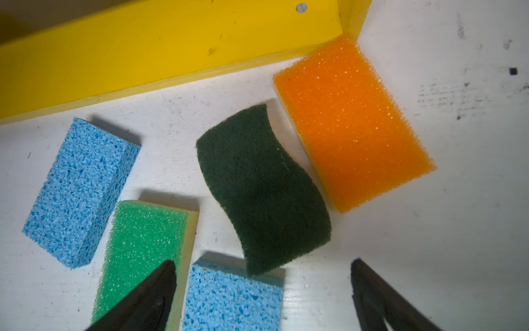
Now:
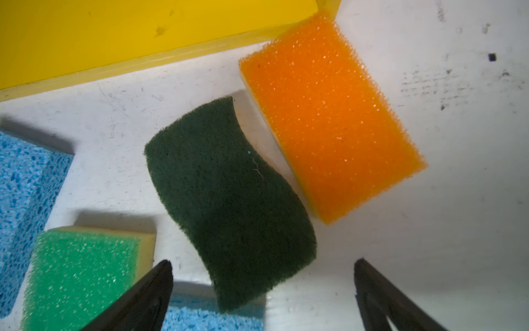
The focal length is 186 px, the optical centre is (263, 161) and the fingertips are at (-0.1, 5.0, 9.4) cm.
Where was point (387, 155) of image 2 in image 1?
[398, 157]
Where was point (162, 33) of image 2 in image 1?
[212, 53]
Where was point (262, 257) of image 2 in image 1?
[285, 234]
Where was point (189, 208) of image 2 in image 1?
[228, 191]
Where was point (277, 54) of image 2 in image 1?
[305, 70]
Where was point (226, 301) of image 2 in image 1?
[254, 266]
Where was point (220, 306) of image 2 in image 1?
[248, 270]
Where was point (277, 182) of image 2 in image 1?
[299, 174]
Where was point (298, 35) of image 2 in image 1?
[324, 54]
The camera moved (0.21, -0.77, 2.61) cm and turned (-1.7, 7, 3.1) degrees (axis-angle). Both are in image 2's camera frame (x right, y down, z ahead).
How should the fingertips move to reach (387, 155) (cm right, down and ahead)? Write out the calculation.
In image 1: (398, 157)
Lens distortion: small
With the camera's turn undone = (398, 157) rotated by (1.7, -7, -3.1) degrees = (366, 146)
Parallax in x = 366 − 387 = -21 px
Pixels from centre = 366 − 263 = 103 px
Depth = (focal length × move right − pixels from centre × move ahead) / parallax = (186 × 0.21 − 103 × 2.61) / (-21) = (39.06 − 268.83) / (-21) = -229.77 / (-21) = 10.9 cm
Right of the camera = (x − centre x) × depth / focal length = (387 − 263) × 10.9 / 186 = 7.3 cm
Down from the camera = (y − centre y) × depth / focal length = (155 − 161) × 10.9 / 186 = -0.4 cm
From the fingertips = (right, down, depth) − fingertips = (7.3, -0.4, 10.9) − (-0.1, 5.0, 9.4) = (7.4, -5.4, 1.5) cm
Would closing now pinch that exact spot? no
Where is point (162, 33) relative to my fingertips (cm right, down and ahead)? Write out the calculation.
In image 1: (212, 53)
Lens distortion: small, but non-square pixels can throw off triangulation
Depth by eye ≈ 14.0 cm
Right of the camera ≈ -7.7 cm
Down from the camera ≈ -9.1 cm
From the fingertips = (right, down, depth) − fingertips = (-7.7, -9.1, 14.0) − (-0.1, 5.0, 9.4) = (-7.6, -14.1, 4.6) cm
Would closing now pinch that exact spot? no
